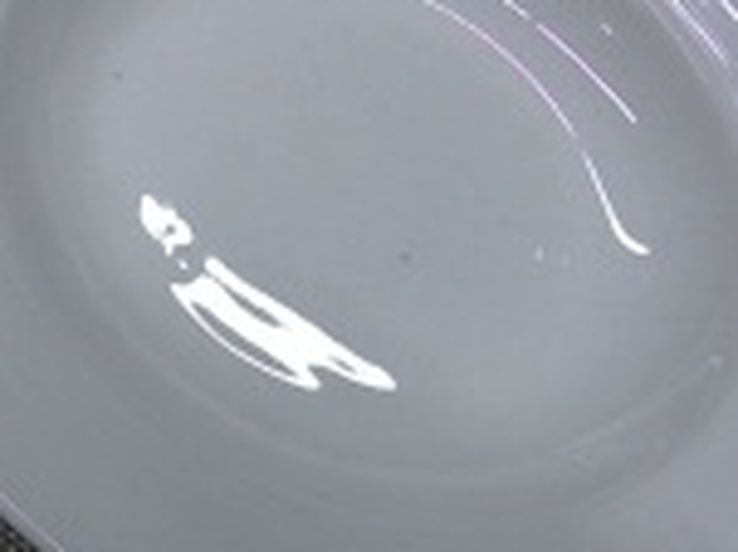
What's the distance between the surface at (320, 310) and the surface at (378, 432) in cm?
About 2.7 cm
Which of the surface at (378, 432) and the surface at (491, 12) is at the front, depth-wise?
The surface at (378, 432)
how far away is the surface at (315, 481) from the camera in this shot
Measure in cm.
About 17.7 cm
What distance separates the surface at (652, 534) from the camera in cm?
About 18.0 cm
